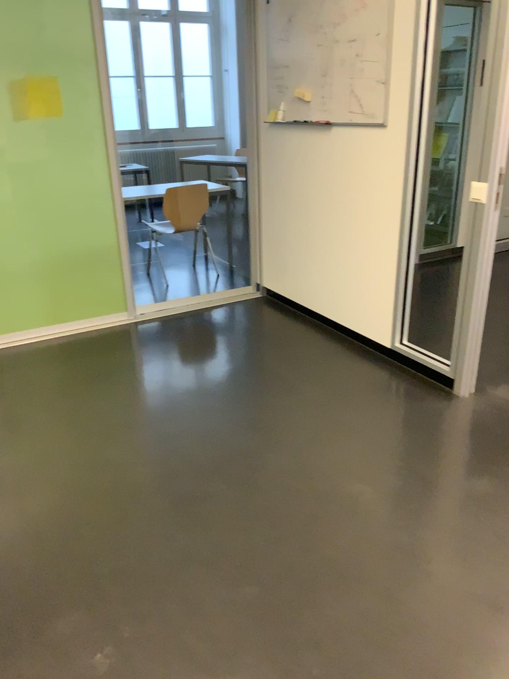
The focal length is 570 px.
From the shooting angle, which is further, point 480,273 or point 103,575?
point 480,273

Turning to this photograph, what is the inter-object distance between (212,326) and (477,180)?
6.61ft

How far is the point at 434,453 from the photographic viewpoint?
244cm

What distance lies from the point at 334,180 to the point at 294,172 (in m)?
0.46

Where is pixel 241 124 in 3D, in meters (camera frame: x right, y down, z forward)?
(-0.09, -1.56, 4.24)

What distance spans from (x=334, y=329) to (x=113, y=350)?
1444mm

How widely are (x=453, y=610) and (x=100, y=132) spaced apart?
3247mm

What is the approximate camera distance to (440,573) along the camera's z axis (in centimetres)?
183

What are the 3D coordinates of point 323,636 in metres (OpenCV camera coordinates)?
(0.20, 0.87, 1.62)

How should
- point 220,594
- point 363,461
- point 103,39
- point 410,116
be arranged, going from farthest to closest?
point 103,39, point 410,116, point 363,461, point 220,594

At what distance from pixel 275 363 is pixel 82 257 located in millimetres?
1532

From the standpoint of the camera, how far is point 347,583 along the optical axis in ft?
5.90

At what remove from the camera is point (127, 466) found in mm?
2412

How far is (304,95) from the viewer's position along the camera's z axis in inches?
138

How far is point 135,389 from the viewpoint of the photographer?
3068mm

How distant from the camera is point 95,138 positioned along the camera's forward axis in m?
3.60

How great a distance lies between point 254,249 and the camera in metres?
4.40

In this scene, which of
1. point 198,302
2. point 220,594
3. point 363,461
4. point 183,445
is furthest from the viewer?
point 198,302

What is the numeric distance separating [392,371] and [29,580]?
83.5 inches

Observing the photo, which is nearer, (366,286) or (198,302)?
(366,286)

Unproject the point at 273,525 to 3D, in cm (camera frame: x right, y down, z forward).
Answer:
(7, 70, 206)

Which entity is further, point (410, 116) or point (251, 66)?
point (251, 66)

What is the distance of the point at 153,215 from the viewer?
16.3ft
